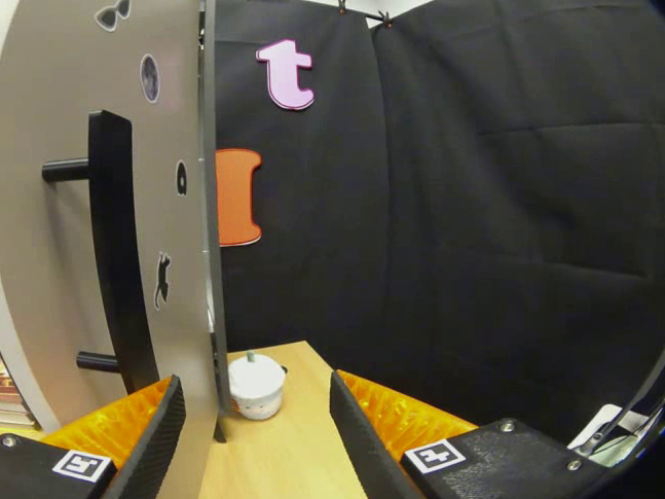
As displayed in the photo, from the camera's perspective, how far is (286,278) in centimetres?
97.0

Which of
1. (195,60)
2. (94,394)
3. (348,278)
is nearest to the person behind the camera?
(94,394)

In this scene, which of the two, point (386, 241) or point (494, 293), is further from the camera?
point (386, 241)

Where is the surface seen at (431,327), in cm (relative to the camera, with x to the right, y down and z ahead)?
(32.6, 27.9, 99.8)

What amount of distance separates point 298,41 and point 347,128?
36.2 cm

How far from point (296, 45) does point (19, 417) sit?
4.374 feet

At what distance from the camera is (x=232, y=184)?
33.01 inches

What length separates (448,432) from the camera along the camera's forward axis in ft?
0.326

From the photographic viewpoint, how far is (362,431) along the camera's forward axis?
10.8cm

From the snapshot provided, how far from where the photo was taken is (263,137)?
0.860 meters

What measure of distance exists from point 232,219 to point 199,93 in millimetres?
534

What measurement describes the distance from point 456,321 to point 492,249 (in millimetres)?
261

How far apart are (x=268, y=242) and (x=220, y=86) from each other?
1.725 feet

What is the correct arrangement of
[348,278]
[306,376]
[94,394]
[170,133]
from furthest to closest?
[348,278]
[306,376]
[170,133]
[94,394]

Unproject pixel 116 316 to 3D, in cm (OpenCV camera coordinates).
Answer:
(-9.1, 3.5, 11.8)

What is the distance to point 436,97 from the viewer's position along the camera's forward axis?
88.9 centimetres

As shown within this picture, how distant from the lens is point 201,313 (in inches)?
15.18

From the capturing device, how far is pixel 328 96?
3.043ft

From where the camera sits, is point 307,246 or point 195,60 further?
point 307,246

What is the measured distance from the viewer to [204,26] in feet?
1.106

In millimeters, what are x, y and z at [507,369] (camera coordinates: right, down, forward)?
(515, 376, 776)

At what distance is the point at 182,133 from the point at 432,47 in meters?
0.945

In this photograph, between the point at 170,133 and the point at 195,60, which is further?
the point at 195,60
